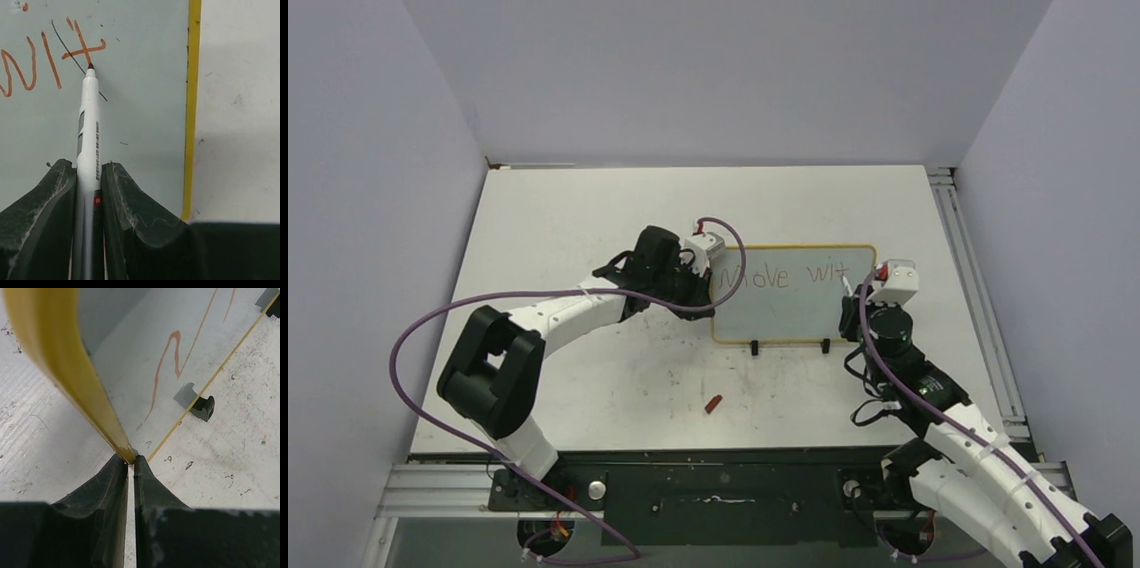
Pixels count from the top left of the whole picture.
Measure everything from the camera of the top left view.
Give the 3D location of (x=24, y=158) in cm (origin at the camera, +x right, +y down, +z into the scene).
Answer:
(-7.7, 1.3, 22.0)

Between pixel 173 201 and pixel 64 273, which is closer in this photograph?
pixel 64 273

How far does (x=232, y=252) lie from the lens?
0.033 m

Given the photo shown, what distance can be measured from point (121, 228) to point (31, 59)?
12.8cm

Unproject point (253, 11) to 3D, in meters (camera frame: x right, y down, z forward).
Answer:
(0.123, -0.140, 0.386)

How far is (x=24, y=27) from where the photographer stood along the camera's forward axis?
0.537ft

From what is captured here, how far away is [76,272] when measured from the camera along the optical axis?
3.94 inches

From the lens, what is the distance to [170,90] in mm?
187

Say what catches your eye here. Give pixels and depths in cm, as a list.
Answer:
- marker (87, 117): 14.7 cm

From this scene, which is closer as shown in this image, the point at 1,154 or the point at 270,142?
the point at 1,154

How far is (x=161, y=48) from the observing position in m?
0.172

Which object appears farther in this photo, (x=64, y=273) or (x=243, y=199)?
(x=243, y=199)

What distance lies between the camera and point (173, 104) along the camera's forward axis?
0.630 ft

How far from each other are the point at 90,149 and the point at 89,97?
0.106 ft

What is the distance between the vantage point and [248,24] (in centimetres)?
38.0

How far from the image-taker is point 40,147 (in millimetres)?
214

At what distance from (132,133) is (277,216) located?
0.558 ft

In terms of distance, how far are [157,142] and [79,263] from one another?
4.60 inches
